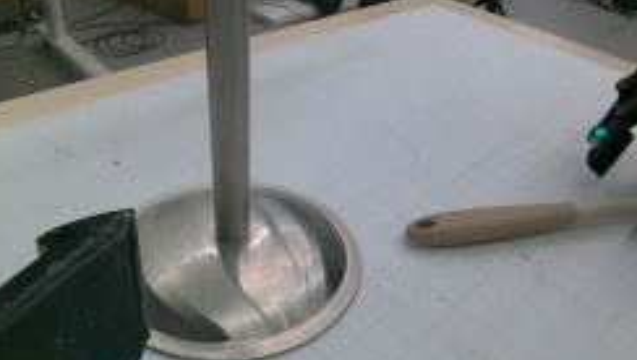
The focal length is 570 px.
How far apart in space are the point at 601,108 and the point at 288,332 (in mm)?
427

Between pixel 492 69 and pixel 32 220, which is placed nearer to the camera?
pixel 32 220

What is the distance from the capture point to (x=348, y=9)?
8.404 ft

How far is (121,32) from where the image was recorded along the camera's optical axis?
2203mm

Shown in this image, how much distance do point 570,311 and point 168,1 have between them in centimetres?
226.8

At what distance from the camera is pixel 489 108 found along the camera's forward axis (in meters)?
0.531

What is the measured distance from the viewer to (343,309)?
0.305 meters

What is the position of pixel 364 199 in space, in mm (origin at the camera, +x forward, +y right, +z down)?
(395, 32, 14)

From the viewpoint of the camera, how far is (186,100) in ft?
1.620

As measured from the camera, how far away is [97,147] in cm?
42.3

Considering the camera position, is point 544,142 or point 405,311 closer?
point 405,311

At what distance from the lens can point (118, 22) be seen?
227.7 cm

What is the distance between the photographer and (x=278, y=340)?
0.937ft

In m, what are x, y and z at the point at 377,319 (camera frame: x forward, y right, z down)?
(0.304, 0.032, 0.076)

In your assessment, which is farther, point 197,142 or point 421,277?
point 197,142

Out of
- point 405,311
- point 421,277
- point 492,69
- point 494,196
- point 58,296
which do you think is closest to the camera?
point 58,296

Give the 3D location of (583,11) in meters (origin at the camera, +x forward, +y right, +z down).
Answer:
(3.041, 1.454, -0.924)

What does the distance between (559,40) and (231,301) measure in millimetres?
589

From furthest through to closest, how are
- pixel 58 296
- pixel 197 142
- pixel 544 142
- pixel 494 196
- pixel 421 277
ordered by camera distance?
pixel 544 142 > pixel 197 142 > pixel 494 196 > pixel 421 277 > pixel 58 296

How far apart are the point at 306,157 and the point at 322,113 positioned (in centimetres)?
7.5

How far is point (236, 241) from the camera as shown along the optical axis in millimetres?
327

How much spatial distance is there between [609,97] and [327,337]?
446 mm

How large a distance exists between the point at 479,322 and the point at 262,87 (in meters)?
0.305
